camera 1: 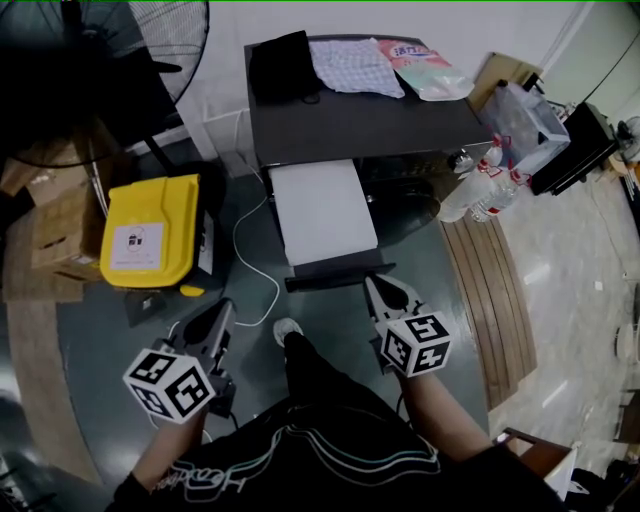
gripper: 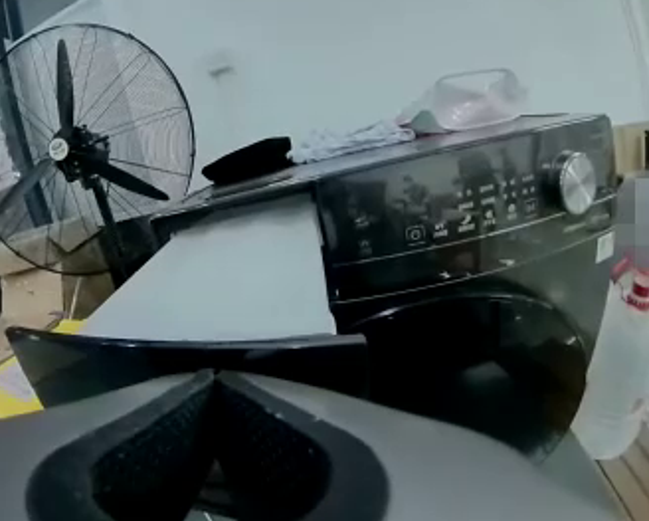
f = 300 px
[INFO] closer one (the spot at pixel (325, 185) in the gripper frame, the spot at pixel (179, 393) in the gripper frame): the spot at pixel (179, 393) in the gripper frame
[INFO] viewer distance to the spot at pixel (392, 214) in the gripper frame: 0.312 metres
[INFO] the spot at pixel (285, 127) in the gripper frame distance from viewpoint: 0.991 metres
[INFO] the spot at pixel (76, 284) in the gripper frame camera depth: 0.968 metres
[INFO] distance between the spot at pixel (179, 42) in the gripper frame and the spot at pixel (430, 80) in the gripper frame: 0.911 metres
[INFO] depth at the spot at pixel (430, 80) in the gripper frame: 0.971 metres
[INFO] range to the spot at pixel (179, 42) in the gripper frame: 0.830 metres
